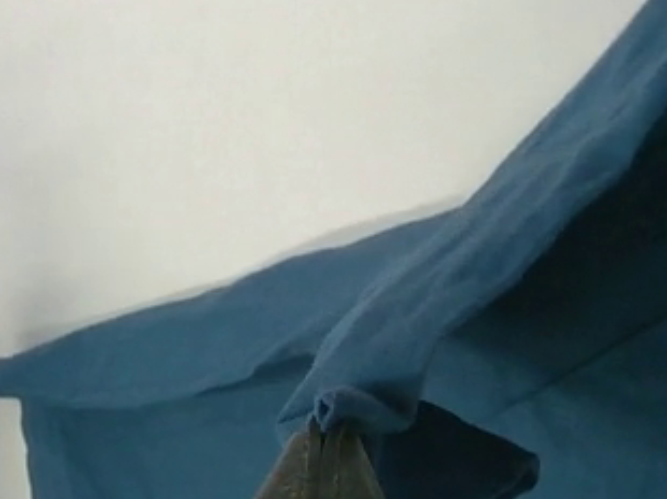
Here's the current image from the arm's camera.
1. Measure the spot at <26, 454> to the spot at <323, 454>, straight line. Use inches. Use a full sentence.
Measured point to point, the spot at <26, 454> and the spot at <323, 454> are 23.8 inches apart.
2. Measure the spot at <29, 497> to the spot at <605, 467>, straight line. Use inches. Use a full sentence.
Measured point to point, the spot at <29, 497> and the spot at <605, 467> are 20.5 inches apart.
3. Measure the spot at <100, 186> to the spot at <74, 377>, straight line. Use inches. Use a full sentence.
Measured point to point, the spot at <100, 186> and the spot at <74, 377> are 5.2 inches apart.
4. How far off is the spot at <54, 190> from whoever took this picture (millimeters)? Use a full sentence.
Looking through the camera, the spot at <54, 190> is about 623 millimeters away.
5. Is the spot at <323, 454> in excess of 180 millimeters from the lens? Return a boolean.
false
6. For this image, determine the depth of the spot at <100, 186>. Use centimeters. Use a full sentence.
The camera is separated from the spot at <100, 186> by 57.9 centimeters.
